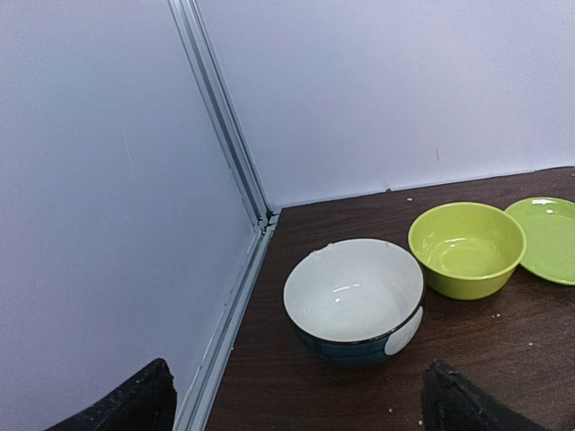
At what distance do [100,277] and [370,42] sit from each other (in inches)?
17.02

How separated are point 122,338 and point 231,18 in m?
0.439

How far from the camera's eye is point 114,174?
0.802 ft

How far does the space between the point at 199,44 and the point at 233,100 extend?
105 mm

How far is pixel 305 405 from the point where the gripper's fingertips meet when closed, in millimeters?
151

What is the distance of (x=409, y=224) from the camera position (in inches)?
14.59

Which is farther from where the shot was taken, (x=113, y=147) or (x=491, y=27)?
(x=491, y=27)

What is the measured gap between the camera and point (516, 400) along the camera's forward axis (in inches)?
6.11

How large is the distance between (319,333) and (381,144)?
0.318 meters

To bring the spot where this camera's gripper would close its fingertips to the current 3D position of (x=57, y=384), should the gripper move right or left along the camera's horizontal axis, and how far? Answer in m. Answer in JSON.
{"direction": "left", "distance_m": 0.172}

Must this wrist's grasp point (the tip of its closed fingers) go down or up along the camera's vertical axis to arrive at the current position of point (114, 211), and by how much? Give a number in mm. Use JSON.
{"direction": "up", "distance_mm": 65}

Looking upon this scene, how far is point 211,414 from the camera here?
0.222 metres

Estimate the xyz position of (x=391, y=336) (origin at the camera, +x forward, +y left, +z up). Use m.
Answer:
(0.184, -0.064, -0.074)

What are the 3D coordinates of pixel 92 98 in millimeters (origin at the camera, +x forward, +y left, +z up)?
(219, 186, 116)

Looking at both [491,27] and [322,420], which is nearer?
[322,420]

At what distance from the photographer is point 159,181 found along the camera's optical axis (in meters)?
0.308

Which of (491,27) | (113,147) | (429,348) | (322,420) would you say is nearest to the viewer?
(322,420)

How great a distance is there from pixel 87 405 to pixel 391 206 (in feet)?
1.388

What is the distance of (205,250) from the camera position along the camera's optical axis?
1.234 ft

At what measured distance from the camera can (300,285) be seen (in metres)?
0.258

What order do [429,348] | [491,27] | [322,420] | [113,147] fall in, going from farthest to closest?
[491,27] > [113,147] > [429,348] > [322,420]

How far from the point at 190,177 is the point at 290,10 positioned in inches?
10.89

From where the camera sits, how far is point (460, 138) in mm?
414

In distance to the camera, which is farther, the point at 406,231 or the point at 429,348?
the point at 406,231

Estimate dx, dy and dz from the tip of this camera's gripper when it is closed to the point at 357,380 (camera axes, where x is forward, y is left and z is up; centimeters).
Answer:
(12.7, -4.9, -7.3)

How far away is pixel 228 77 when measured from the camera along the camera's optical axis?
427 millimetres

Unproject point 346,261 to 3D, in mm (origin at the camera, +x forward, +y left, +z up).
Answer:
(272, -47, -34)
